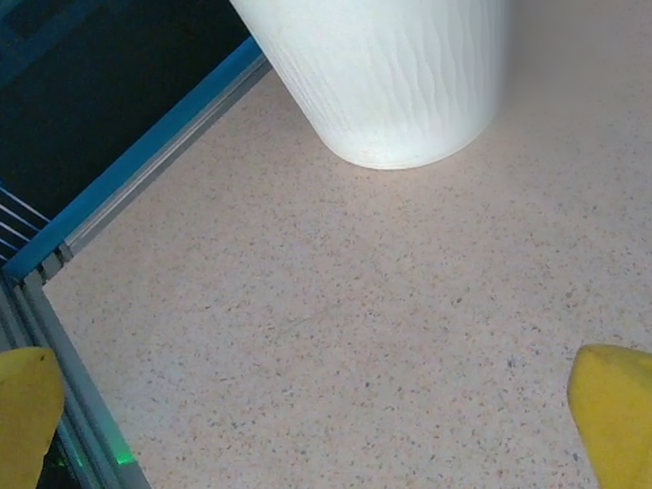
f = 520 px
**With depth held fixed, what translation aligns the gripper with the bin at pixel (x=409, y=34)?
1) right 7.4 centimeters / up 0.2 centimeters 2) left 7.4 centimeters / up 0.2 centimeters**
1)

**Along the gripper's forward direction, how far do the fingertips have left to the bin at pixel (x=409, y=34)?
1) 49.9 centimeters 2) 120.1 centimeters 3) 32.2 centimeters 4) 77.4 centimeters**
3)

